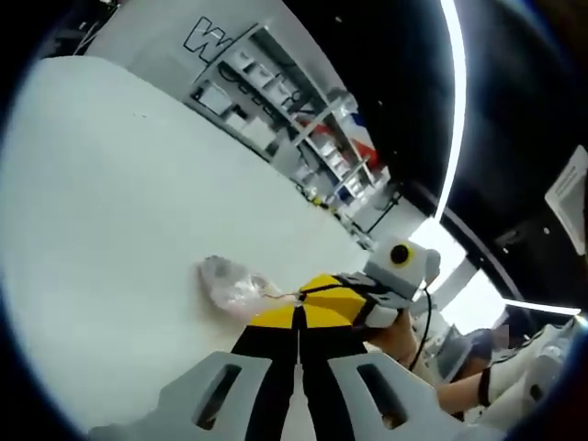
(1) How far does pixel <358, 317> lie from the point of view of this shot (feet)? Digits only.
Solution: 0.5
(2) Depth estimate for pixel <305, 131>, please. In feet, please. Digits only.
Solution: 8.1
(3) How far away does pixel <342, 202> sit from the point where this was shot (feet)? Digits only.
Solution: 14.7
(4) Determine whether pixel <141, 184> or pixel <356, 193> is closer to the camera.
Solution: pixel <141, 184>
(5) need distance pixel <358, 317> to pixel <342, 202>
In feet, please. Digits only.
Solution: 14.7
(6) Guess how far pixel <456, 253> is from the lens. In feet, please. Digits only.
Solution: 14.3
(7) In this picture, how far from the camera is pixel <139, 286> (feet)? Digits only.
Solution: 0.3
(8) What's the distance between pixel <305, 131> and pixel <139, 286> (feet)? Digits only.
Solution: 8.8
